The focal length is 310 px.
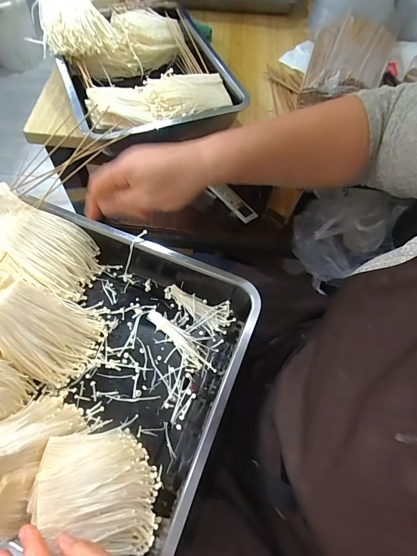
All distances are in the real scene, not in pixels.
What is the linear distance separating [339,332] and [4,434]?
35.1 cm

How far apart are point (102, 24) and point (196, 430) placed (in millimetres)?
727

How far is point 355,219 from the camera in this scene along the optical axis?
0.80 meters

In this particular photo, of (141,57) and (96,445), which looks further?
(141,57)

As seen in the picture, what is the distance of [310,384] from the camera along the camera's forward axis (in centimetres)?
31.6

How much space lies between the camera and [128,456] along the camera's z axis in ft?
1.23

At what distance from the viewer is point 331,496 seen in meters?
0.23

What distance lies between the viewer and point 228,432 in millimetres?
475

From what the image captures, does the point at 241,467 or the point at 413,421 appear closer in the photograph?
the point at 413,421

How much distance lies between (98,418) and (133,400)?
0.164 feet

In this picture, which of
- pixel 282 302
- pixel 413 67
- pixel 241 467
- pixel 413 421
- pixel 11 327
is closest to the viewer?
pixel 413 421

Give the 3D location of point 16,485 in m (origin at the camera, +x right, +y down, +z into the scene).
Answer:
(-0.194, 0.210, 0.299)

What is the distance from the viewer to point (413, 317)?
0.788 feet

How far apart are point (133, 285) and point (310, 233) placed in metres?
0.58

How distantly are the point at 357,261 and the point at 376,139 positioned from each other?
21.33 inches

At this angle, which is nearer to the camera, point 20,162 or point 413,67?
point 413,67

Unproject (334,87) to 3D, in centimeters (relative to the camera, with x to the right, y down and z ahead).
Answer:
(21.4, -32.5, 54.9)

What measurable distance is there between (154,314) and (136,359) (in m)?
0.07

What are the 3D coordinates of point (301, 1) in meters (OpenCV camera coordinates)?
(0.237, -0.716, 0.825)

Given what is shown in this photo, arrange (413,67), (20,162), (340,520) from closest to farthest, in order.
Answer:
(340,520)
(413,67)
(20,162)

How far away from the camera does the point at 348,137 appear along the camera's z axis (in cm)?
35.2

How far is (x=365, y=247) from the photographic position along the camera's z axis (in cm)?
81.8

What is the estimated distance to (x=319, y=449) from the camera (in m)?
0.26
